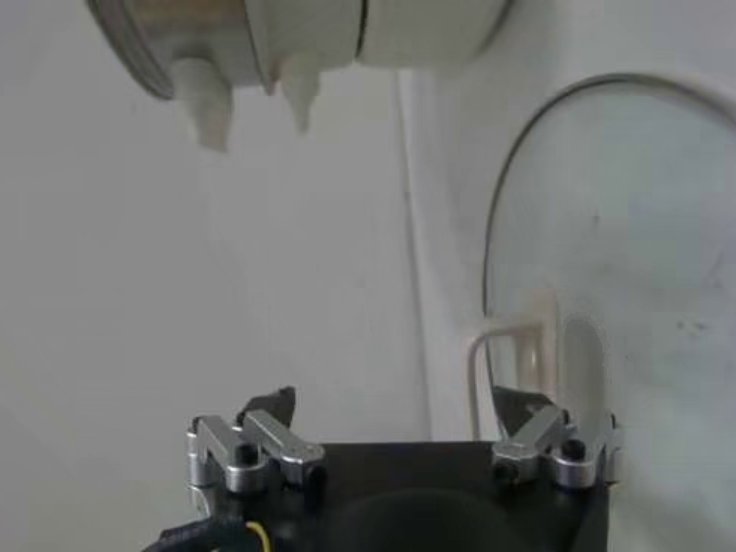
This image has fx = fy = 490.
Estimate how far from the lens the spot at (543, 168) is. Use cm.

roughly 27.0 centimetres

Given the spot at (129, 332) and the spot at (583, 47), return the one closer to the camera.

the spot at (583, 47)

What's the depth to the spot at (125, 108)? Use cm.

roughly 58.1 centimetres

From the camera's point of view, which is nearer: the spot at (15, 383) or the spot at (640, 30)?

the spot at (640, 30)

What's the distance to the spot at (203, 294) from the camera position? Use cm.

roughly 62.0 centimetres

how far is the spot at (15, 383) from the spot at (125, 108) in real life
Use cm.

roughly 36.3 centimetres

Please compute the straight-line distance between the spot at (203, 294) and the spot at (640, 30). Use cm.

roughly 54.7 centimetres

